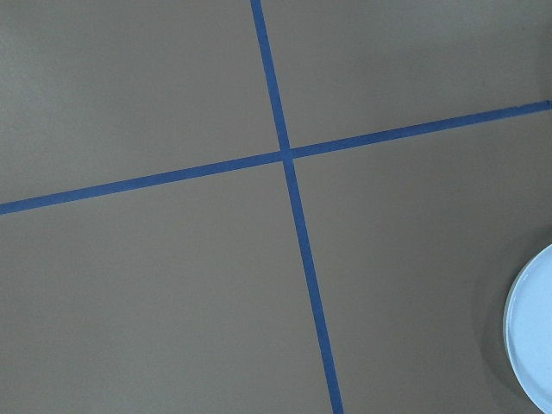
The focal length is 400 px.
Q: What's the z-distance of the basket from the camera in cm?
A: I can't tell, because I don't see any basket.
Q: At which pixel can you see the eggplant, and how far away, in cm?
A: This photo doesn't show any eggplant.
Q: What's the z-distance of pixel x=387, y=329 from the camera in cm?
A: 38.0 centimetres.
